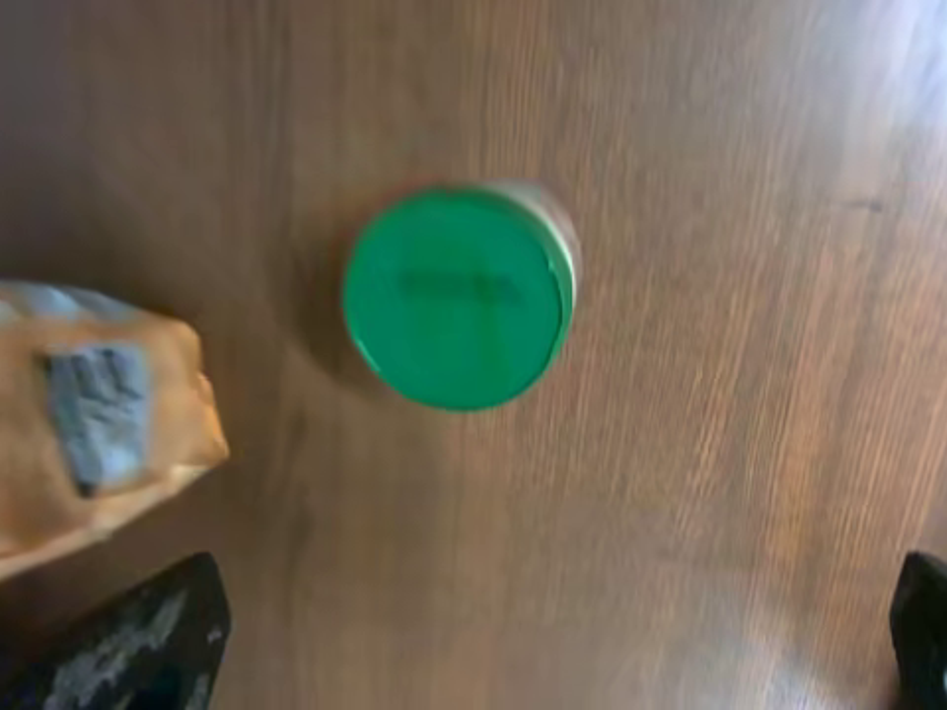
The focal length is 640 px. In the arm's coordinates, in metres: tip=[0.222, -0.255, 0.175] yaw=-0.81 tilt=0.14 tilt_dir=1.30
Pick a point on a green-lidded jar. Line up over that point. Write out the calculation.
Green-lidded jar: at (464, 263)
Where the gripper would land: (601, 303)
Gap right in the picture ≈ -0.038 m
Gap up in the picture ≈ 0.031 m
Picture right, in the arm's axes = (cos(yaw), sin(yaw)) = (cos(-0.81), sin(-0.81)) = (0.689, -0.724)
Picture up, in the arm's axes = (-sin(yaw), cos(yaw)) = (0.724, 0.689)
Move = gap right × picture right + gap up × picture up = -0.038 × (0.689, -0.724) + 0.031 × (0.724, 0.689) = (-0.004, 0.049) m
Goal = tip + move = (0.222, -0.255) + (-0.004, 0.049) = (0.218, -0.206) m
Length of the move = √((-0.004)² + 0.049²) = 0.049 m
Lined up before the move (within 0.02 m)? 0.049 ≥ 0.02, so no
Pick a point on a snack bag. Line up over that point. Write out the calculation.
Snack bag: at (79, 413)
Where the gripper would land: (601, 303)
Gap right in the picture ≈ -0.189 m
Gap up in the picture ≈ -0.030 m
Picture right, in the arm's axes = (cos(yaw), sin(yaw)) = (cos(-0.81), sin(-0.81)) = (0.689, -0.724)
Picture up, in the arm's axes = (-sin(yaw), cos(yaw)) = (0.724, 0.689)
Move = gap right × picture right + gap up × picture up = -0.189 × (0.689, -0.724) + (-0.030) × (0.724, 0.689) = (-0.152, 0.116) m
Goal = tip + move = (0.222, -0.255) + (-0.152, 0.116) = (0.070, -0.139) m
Length of the move = √((-0.152)² + 0.116²) = 0.191 m
Lined up before the move (within 0.02 m)? 0.191 ≥ 0.02, so no
